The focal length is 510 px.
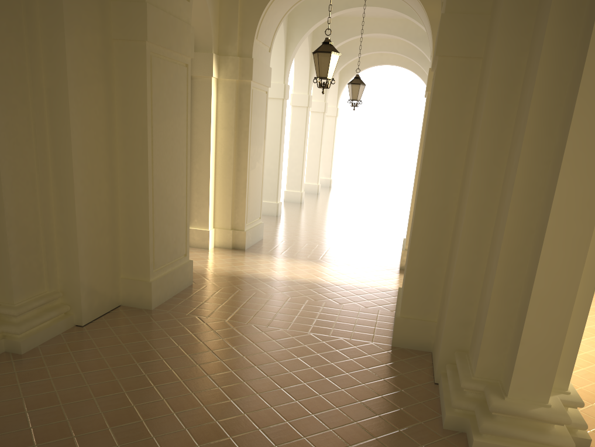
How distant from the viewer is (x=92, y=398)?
484 cm

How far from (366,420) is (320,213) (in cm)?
1371

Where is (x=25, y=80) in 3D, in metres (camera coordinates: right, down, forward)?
(-2.99, -1.54, 5.95)

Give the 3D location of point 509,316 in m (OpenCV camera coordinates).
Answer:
(1.98, 0.86, 4.71)

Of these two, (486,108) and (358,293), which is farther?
(358,293)

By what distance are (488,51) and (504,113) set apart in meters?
0.85

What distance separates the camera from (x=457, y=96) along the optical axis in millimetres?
6214

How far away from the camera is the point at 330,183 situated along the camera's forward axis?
28.1m

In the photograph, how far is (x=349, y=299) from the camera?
8.66 m

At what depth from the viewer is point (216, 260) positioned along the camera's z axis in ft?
34.9

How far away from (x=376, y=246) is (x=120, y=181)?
301 inches

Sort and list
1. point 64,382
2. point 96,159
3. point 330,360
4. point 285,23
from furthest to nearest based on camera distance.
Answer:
point 285,23 > point 96,159 > point 330,360 > point 64,382

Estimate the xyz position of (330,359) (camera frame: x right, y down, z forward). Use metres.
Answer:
(0.41, 1.67, 6.18)

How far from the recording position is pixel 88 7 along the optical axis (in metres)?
6.44

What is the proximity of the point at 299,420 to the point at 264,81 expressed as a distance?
29.4 ft

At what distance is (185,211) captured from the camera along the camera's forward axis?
8.46 metres

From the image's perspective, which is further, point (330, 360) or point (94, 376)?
point (330, 360)

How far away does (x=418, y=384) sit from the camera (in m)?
5.67

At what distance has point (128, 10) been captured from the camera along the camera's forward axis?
22.5ft

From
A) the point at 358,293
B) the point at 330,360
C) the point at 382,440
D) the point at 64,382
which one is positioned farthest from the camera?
the point at 358,293

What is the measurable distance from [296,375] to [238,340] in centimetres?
120

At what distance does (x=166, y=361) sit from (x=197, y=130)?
6.52 m

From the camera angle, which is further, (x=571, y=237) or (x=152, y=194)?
(x=152, y=194)
